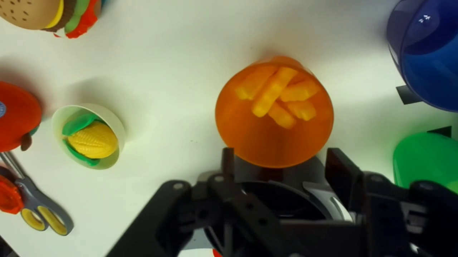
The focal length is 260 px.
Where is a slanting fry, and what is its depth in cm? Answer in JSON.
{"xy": [277, 82], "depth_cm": 20.3}
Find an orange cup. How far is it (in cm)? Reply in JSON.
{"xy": [274, 146], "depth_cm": 21.0}
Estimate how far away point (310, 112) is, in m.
0.195
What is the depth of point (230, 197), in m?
0.102
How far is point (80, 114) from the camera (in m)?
0.274
